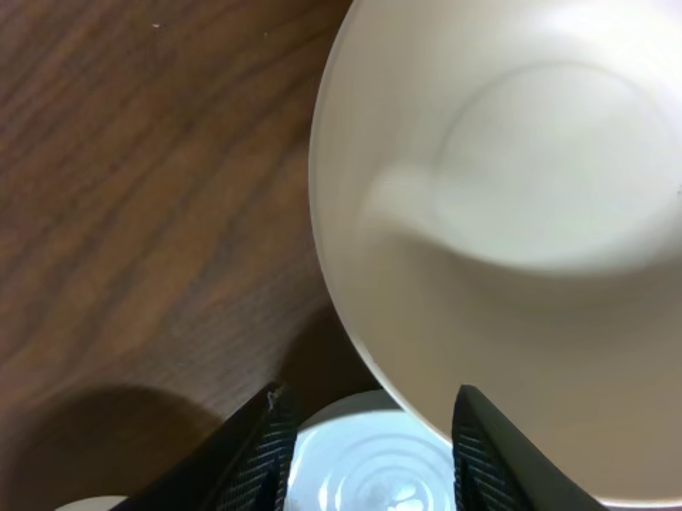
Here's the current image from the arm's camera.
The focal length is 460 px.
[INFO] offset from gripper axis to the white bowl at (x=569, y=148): 74 mm right, 36 mm up
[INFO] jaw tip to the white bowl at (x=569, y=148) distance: 130 mm
